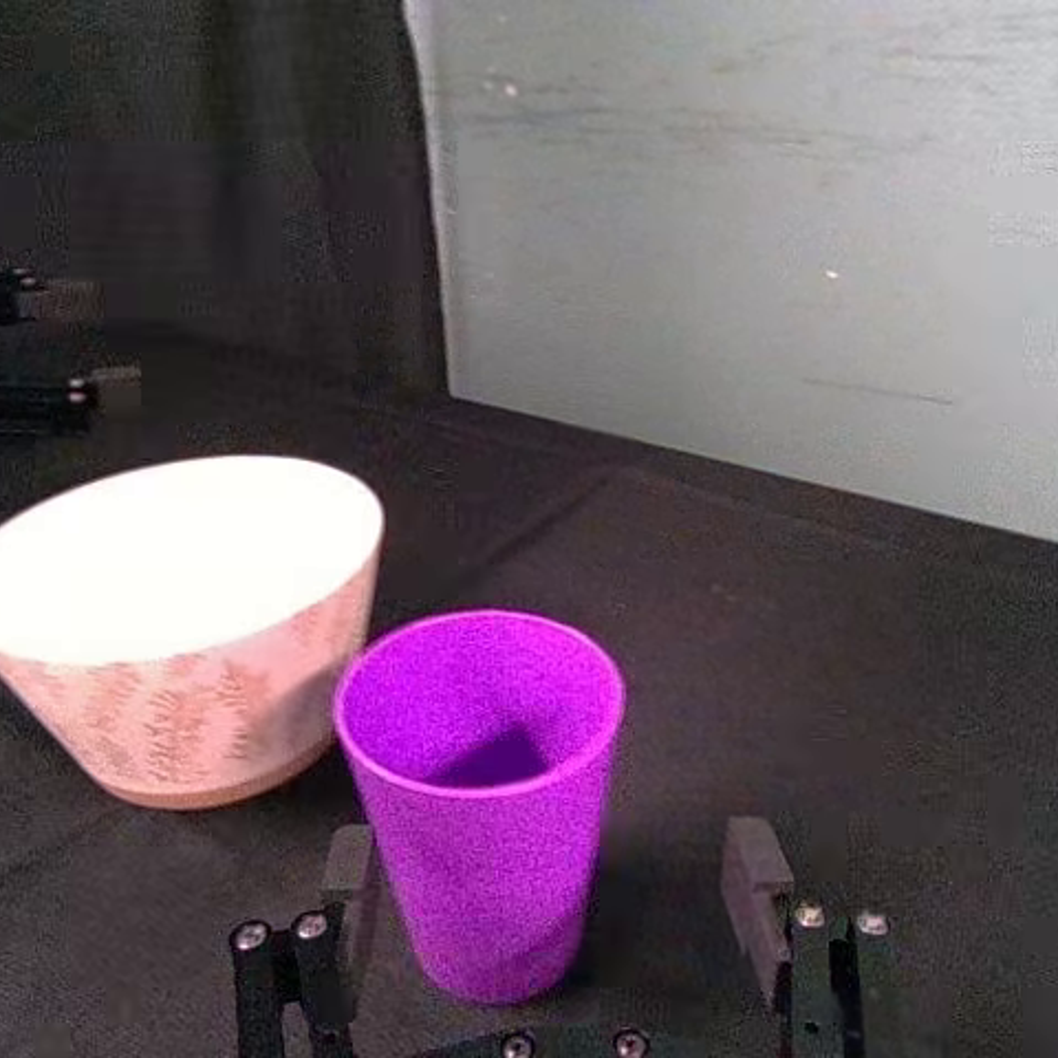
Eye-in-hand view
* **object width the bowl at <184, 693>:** 10.8 centimeters
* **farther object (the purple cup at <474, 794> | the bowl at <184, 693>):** the bowl
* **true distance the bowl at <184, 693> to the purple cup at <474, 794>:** 10.5 centimeters
